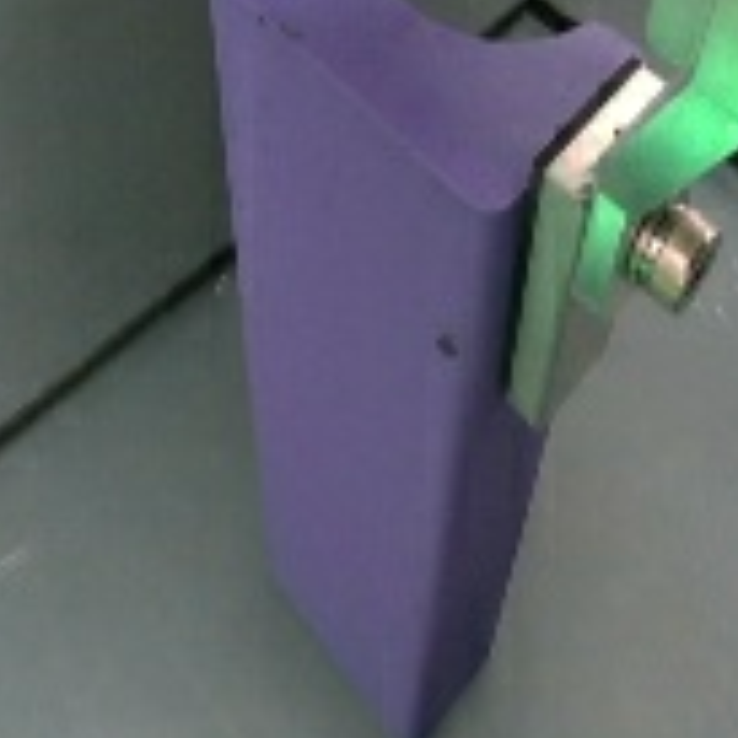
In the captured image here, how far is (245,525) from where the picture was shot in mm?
253

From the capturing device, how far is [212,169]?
292mm

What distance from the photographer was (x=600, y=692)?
0.753 ft

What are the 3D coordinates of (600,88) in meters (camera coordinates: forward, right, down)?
(0.121, 0.033, -0.030)

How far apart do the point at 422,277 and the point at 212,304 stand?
0.594 feet

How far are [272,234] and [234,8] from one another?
34 mm

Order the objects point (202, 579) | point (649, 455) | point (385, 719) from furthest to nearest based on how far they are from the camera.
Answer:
1. point (649, 455)
2. point (202, 579)
3. point (385, 719)

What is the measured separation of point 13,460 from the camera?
10.31 inches

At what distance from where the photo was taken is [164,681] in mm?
230

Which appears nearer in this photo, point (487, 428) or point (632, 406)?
point (487, 428)

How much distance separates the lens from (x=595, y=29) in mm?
127

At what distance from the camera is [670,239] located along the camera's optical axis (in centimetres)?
10.8

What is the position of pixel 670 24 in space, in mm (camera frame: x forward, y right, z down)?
(107, 38, -33)

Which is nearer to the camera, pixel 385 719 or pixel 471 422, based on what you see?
pixel 471 422

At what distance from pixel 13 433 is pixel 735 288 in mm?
249

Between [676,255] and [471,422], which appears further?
[471,422]

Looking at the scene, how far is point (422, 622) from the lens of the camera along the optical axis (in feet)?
0.595

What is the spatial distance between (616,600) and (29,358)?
18.6 cm

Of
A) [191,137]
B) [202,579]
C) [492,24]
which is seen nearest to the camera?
[202,579]

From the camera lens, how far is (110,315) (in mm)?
274

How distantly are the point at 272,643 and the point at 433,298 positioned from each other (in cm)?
13.4

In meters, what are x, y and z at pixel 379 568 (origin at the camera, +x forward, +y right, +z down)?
(0.185, 0.002, 0.033)

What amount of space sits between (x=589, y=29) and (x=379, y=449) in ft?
0.220
